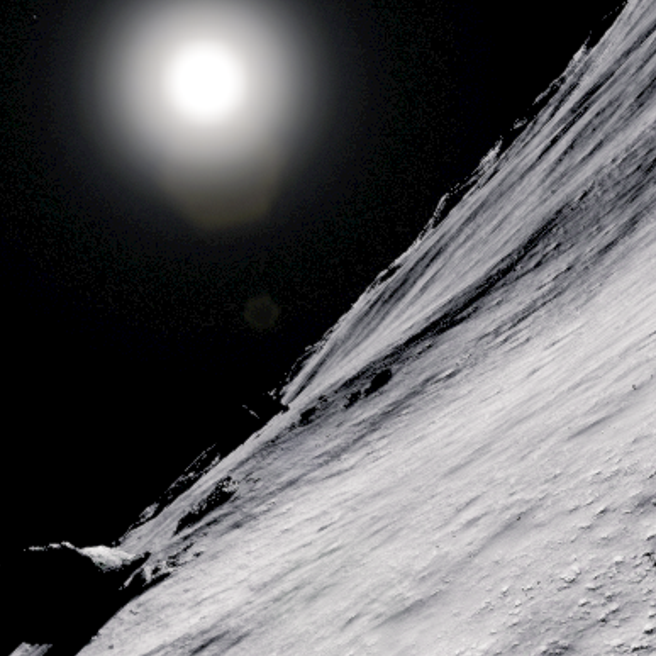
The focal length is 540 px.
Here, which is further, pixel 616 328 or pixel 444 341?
pixel 444 341

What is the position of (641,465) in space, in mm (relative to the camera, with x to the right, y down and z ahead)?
(3467, 1571, 6304)

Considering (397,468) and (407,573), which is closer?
(407,573)

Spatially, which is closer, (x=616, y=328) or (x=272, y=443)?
(x=616, y=328)

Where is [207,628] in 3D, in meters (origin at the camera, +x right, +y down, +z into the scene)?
(-3.30, 8.22, 13.88)

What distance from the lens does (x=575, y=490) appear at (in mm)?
6832

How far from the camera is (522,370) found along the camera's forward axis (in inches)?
795

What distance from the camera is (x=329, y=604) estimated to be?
30.1 feet

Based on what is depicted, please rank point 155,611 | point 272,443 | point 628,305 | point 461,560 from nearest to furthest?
point 461,560 → point 628,305 → point 155,611 → point 272,443

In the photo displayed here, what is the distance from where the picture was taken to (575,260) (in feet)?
113

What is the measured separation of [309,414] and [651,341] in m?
38.8

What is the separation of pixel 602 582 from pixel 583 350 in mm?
11849

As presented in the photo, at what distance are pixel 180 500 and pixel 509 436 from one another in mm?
49528

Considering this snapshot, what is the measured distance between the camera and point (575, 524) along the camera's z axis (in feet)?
19.7

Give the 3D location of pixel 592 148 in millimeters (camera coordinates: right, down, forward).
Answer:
(26720, -17999, 60417)

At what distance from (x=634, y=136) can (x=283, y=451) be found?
37528mm

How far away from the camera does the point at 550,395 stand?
42.6ft

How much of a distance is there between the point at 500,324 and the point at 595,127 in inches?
1842

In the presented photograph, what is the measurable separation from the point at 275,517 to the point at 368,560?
15431 millimetres

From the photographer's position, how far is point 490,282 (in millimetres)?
46499

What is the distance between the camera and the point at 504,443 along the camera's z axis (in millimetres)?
11657

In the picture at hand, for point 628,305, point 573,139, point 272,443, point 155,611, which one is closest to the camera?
point 628,305

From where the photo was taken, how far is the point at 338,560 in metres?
11.8
